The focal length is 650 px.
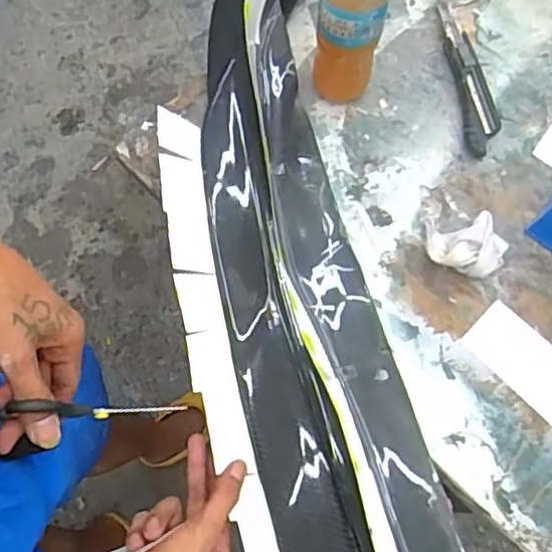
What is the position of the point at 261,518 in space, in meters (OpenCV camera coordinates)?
(-0.011, 0.194, 0.528)

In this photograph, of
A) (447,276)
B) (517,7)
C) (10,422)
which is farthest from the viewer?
(517,7)

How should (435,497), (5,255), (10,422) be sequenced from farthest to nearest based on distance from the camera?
(435,497) → (10,422) → (5,255)

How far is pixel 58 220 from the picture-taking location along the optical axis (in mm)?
1478

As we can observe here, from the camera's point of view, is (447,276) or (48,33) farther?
(48,33)

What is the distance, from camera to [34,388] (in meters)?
0.415

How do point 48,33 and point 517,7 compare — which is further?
point 48,33

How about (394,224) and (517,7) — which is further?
(517,7)

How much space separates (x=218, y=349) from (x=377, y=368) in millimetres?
140

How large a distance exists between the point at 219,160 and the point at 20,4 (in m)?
1.347

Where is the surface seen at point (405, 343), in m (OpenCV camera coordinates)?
(0.122, 0.063, 0.615)

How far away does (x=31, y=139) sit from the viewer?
1.546 m

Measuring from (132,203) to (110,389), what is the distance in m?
0.423

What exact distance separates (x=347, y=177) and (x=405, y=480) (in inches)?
11.89

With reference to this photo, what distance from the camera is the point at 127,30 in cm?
166.4

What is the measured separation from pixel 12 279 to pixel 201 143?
0.297 meters

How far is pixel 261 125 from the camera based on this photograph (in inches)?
26.25

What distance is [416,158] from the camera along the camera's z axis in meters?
0.679

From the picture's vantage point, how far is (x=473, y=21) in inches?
28.77

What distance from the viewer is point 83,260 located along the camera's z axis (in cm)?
144.9

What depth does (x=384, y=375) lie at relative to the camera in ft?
1.872

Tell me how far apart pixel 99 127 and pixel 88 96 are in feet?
0.301

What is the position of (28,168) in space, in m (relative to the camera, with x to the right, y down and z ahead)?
(-0.582, -0.254, 1.531)
